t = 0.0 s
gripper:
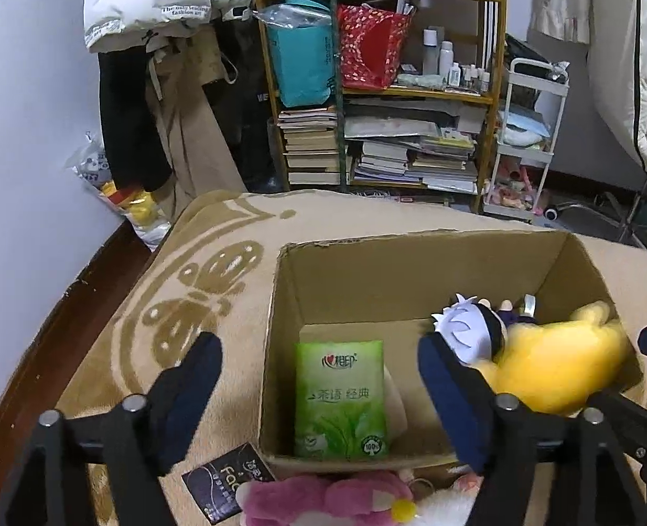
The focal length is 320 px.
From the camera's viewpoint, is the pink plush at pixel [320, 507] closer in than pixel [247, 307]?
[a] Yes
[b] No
a
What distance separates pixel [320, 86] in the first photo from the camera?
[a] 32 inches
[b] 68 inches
a
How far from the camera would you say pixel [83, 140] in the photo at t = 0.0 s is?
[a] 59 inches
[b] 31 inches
b
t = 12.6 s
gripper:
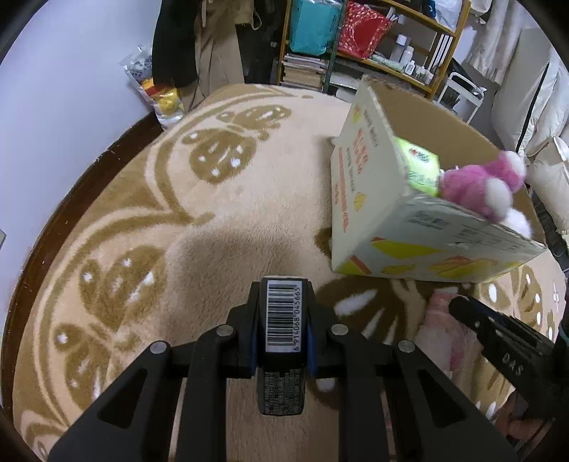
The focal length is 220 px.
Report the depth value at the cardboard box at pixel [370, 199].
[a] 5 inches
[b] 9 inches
a
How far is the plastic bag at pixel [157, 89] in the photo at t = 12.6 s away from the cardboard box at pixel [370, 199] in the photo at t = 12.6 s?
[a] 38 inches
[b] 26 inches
a
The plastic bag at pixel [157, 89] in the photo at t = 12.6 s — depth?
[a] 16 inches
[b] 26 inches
b
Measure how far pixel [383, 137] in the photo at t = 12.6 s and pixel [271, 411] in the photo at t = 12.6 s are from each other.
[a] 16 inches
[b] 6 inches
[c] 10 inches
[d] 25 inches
b
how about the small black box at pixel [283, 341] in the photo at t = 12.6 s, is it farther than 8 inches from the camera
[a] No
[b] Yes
a
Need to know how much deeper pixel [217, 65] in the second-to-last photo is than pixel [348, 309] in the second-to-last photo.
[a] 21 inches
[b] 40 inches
a
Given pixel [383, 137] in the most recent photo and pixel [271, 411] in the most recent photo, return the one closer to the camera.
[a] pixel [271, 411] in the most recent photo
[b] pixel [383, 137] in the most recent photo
a
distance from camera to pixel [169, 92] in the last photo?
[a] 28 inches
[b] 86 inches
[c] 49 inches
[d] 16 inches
a
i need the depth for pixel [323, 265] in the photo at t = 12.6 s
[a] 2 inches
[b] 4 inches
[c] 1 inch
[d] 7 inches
d
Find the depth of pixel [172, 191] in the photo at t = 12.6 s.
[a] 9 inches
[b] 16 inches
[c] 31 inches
a
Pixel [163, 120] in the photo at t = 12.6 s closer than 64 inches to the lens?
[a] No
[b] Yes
b
